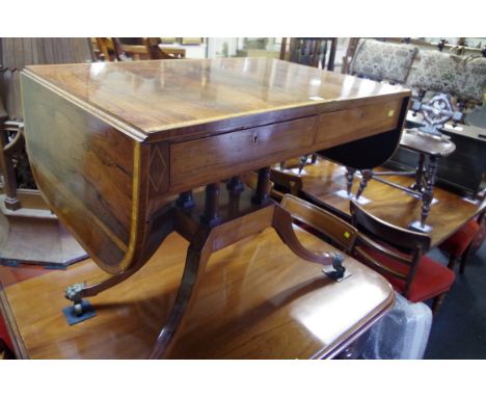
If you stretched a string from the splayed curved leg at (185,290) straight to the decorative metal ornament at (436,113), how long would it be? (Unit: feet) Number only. 7.0
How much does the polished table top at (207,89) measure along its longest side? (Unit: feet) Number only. 3.1
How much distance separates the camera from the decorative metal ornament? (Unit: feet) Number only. 10.4
